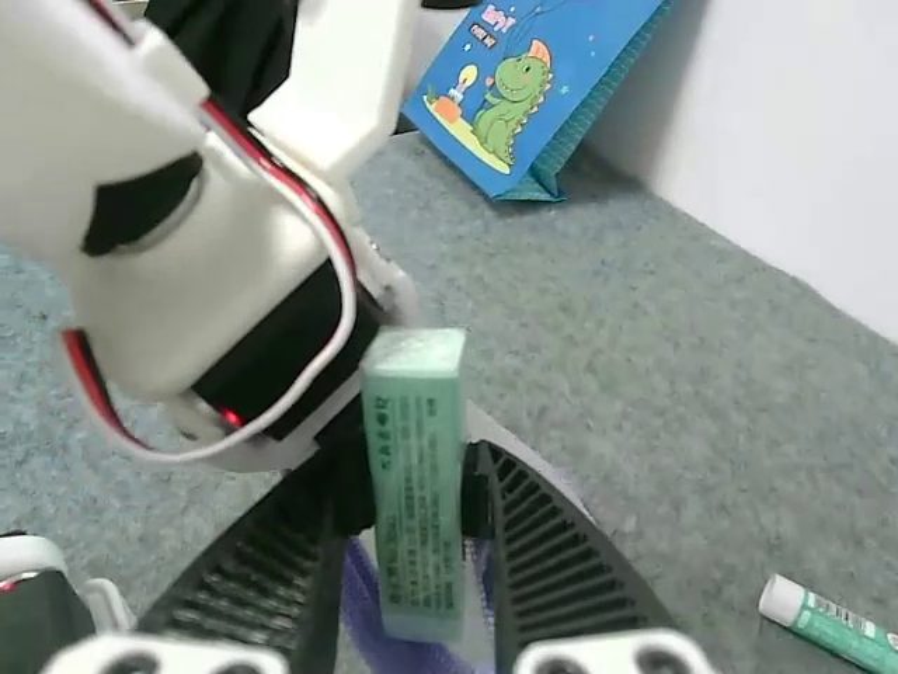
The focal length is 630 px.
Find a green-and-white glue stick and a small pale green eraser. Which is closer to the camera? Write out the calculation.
Green-and-white glue stick: pixel (790, 604), depth: about 27.8 cm
Small pale green eraser: pixel (413, 399), depth: about 10.3 cm
Compare the depths: 10.3 < 27.8
Answer: small pale green eraser
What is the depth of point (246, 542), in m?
0.089
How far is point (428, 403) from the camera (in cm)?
10.3
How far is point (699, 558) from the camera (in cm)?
30.8
